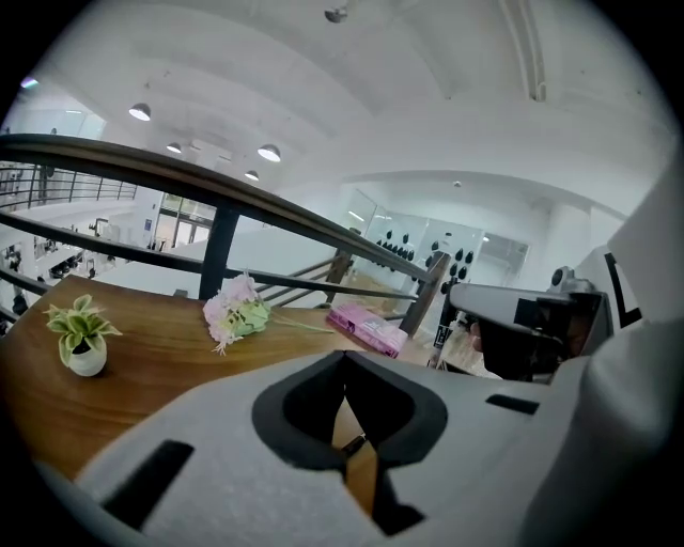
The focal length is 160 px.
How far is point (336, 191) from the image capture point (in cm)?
313.7

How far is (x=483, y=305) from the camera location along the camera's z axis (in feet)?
0.34

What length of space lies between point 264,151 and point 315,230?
362.9cm

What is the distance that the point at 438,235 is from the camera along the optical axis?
318.8 centimetres

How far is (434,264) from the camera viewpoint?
143.3 centimetres

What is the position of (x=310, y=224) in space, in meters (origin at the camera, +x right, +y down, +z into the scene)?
(-0.091, -0.139, 0.472)

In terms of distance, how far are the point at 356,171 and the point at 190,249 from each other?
2647 mm

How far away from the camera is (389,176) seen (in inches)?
84.42

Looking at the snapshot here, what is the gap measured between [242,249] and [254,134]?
392.9 centimetres

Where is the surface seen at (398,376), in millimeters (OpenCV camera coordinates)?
(27, 50, 65)

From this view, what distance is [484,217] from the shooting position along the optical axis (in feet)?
8.18

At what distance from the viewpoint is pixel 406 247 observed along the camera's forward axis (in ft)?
12.24

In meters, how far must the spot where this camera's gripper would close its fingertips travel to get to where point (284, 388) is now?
0.06

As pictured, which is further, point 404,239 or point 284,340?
point 404,239

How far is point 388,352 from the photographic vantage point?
392 millimetres

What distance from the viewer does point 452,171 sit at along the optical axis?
53.86 inches

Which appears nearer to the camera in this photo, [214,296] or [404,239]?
[214,296]

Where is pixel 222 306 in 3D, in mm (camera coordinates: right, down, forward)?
(-191, 58, 224)

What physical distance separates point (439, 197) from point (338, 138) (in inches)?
106.72

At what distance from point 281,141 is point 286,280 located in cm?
482.8

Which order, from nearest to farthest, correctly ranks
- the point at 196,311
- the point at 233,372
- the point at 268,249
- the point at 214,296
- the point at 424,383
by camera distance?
the point at 424,383 < the point at 233,372 < the point at 196,311 < the point at 214,296 < the point at 268,249

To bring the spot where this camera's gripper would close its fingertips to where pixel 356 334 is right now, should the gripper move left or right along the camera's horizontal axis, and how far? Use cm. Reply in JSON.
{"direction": "right", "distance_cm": 3.8}

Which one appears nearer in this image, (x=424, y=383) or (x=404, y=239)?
(x=424, y=383)

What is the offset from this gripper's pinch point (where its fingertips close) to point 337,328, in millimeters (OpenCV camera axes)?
(-17, 116, 344)

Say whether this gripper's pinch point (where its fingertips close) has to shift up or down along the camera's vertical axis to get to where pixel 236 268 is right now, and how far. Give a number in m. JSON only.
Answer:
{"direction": "up", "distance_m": 0.059}

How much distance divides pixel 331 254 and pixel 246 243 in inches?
49.69

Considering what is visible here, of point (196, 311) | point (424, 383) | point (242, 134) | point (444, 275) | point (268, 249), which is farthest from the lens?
point (242, 134)
